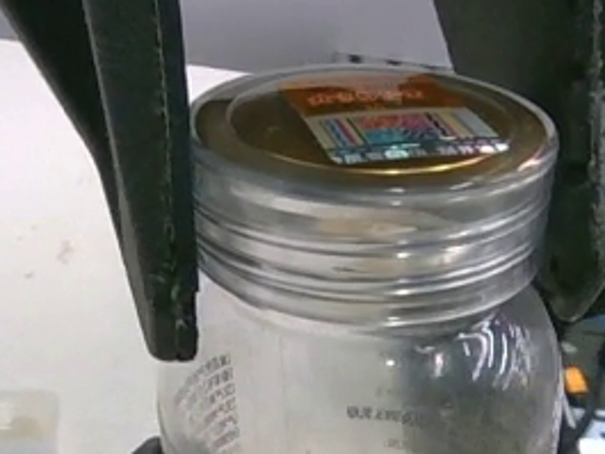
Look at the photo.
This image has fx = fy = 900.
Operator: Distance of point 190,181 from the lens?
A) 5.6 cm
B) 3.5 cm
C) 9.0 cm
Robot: C
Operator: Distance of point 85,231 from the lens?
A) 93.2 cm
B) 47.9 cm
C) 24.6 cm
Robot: B
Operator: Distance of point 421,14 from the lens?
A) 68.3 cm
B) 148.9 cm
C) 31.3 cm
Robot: A
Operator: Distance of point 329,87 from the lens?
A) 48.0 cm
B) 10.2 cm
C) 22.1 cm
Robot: B
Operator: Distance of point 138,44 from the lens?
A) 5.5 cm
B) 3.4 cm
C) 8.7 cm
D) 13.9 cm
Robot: C
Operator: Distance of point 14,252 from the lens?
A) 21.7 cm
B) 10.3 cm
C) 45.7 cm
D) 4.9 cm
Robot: C
